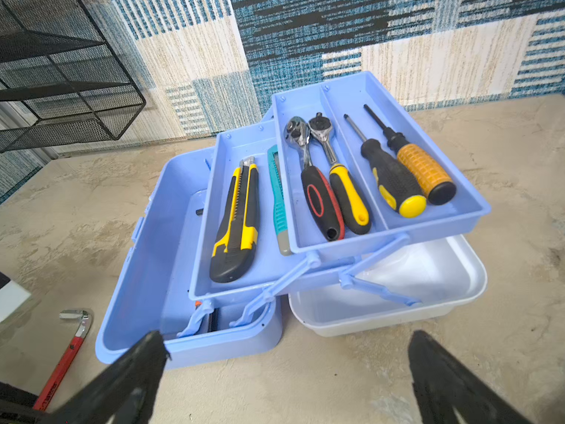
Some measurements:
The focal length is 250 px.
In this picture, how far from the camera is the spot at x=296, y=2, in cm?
40.2cm.
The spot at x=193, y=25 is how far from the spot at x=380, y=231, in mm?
490mm.
